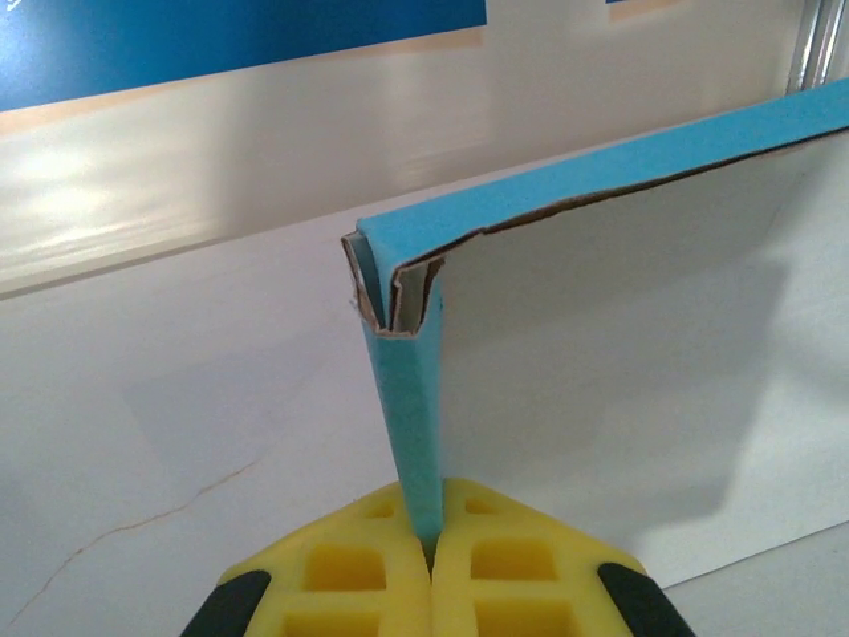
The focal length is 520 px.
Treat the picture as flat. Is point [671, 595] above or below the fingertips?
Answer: Below.
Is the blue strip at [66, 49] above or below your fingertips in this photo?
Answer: Above.
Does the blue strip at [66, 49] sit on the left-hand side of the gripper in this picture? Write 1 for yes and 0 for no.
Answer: 1
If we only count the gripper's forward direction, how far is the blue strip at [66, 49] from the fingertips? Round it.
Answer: 35 cm.
